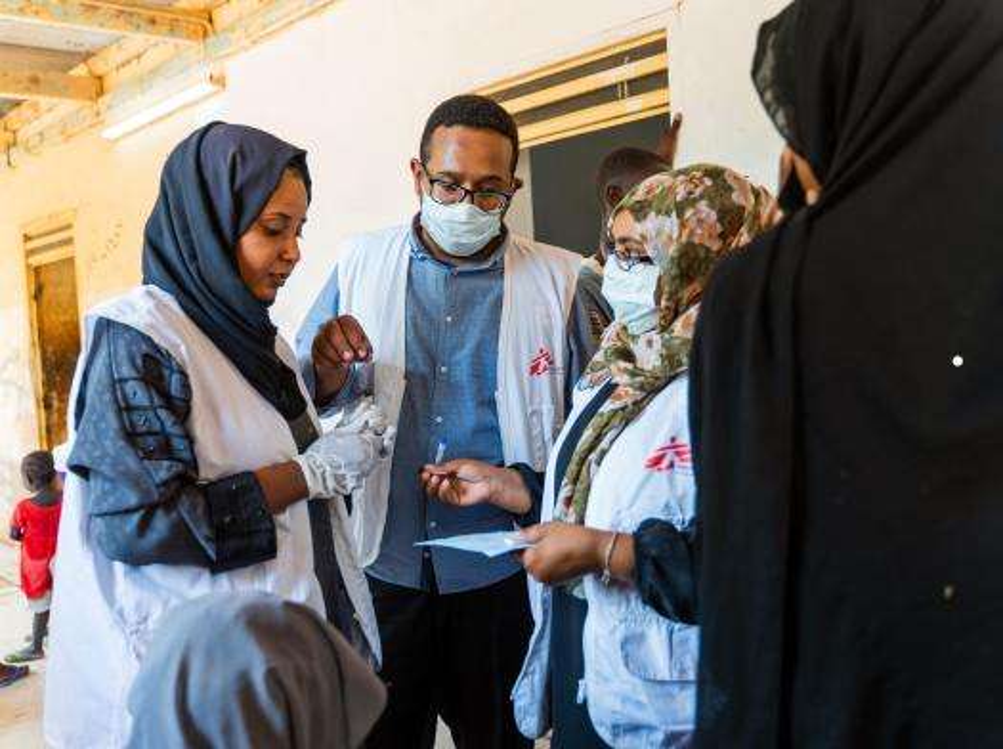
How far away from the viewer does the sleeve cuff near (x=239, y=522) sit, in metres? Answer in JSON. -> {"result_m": 1.9}
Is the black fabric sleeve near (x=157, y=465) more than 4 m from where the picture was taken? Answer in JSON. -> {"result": false}
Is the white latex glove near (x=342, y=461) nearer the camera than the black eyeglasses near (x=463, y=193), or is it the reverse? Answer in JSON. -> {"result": "white latex glove"}
